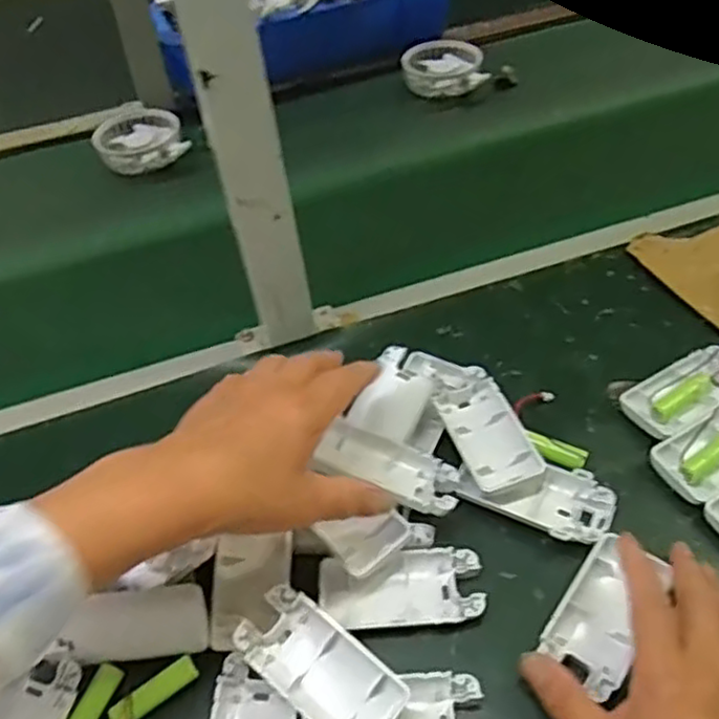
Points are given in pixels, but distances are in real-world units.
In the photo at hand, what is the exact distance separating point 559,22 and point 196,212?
540 mm

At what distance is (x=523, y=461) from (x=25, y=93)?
3.239 ft

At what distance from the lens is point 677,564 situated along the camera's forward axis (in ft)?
1.350

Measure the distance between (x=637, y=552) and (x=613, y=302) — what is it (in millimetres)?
236

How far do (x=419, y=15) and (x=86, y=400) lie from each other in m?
0.608

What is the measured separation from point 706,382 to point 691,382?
0.011 metres

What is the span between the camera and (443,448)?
487mm

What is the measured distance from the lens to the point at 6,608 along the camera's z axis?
0.283 m

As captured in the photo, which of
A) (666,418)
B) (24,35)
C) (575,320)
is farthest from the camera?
(24,35)

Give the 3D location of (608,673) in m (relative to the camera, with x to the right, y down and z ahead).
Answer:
(0.135, 0.171, 0.392)

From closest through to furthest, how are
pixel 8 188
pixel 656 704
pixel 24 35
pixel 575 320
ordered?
pixel 656 704 < pixel 575 320 < pixel 8 188 < pixel 24 35

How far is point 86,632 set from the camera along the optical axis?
40.9 cm

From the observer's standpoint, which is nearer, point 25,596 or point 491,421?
point 25,596

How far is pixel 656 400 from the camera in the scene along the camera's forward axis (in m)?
0.495

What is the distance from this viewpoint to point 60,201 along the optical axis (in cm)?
78.5

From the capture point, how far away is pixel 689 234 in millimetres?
609

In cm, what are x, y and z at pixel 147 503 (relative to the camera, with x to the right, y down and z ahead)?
(-9.6, 6.5, 32.6)

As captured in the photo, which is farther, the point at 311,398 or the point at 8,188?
the point at 8,188

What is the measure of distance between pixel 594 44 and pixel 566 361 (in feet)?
1.683

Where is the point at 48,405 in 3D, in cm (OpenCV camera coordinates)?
(-24.0, 3.5, 55.8)

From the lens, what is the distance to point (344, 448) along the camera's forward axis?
0.467 meters

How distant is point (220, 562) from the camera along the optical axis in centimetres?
43.2

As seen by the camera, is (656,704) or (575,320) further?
(575,320)
